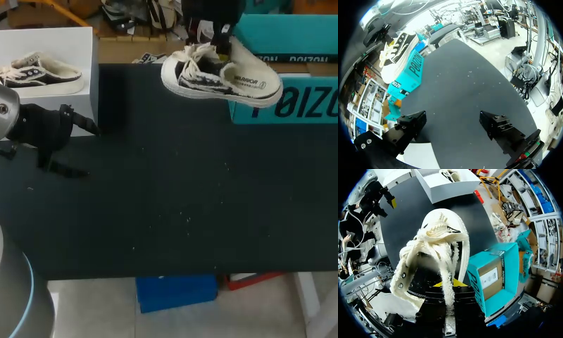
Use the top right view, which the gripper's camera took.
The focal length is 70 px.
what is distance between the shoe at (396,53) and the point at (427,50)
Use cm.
127.6 centimetres.
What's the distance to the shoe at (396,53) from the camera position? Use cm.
16.9 centimetres.
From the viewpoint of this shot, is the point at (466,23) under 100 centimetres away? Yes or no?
No.
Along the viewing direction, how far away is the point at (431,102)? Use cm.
34.4 centimetres.
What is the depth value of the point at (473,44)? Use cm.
174.1 centimetres.
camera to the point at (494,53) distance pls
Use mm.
1241 millimetres.
